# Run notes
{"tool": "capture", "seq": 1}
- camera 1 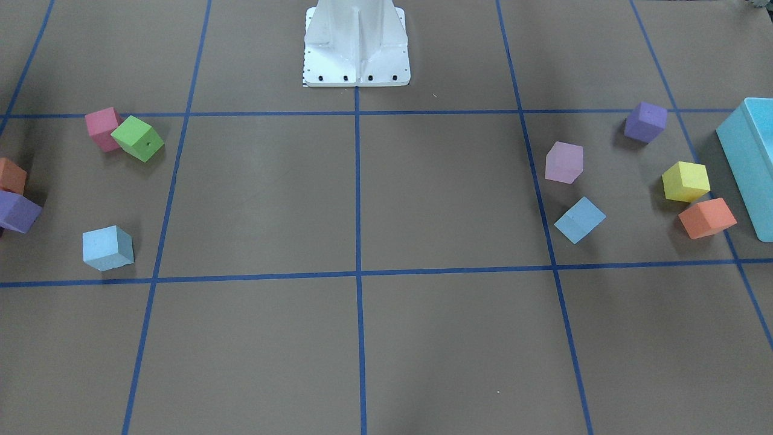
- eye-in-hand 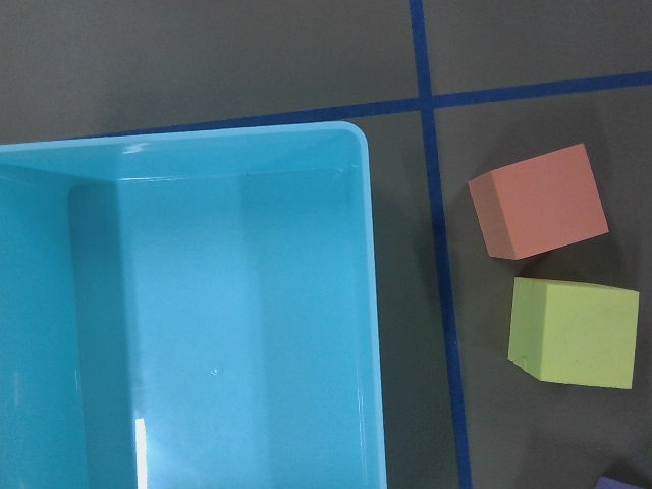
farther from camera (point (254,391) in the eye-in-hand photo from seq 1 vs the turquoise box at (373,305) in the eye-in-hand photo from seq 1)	point (254,391) in the eye-in-hand photo from seq 1
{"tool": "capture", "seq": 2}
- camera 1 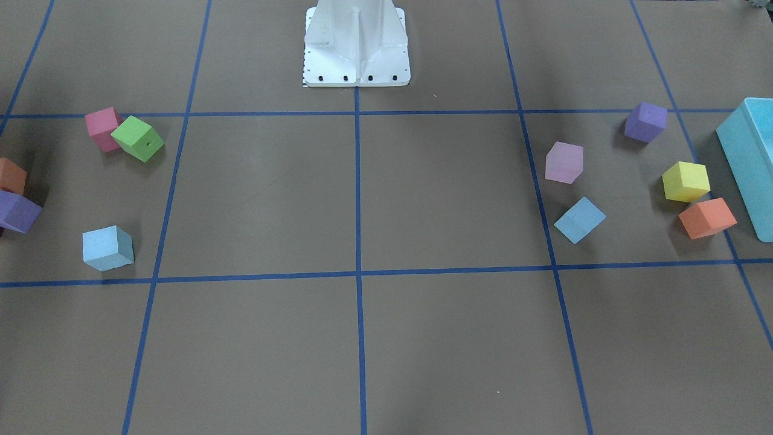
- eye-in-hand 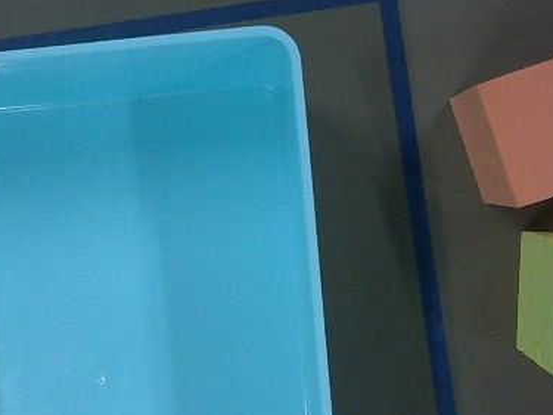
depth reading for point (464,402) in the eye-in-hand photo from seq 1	36.7cm
